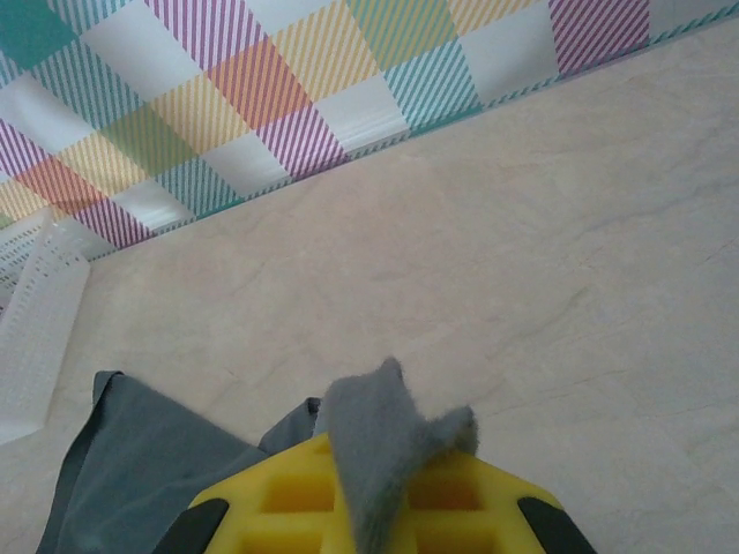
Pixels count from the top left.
The point at 584,416 has a depth from the camera of 30.8 centimeters.
With the point at 415,476 set to zero depth, the point at 127,476 sits at 37.4 centimeters.
The extra depth of the point at 124,291 over the point at 263,334 is 16.8 centimeters.
Along the camera's viewing axis, the point at 282,76 is 49.8 centimeters out.
The camera sees the point at 80,498 at a depth of 44.4 centimeters.
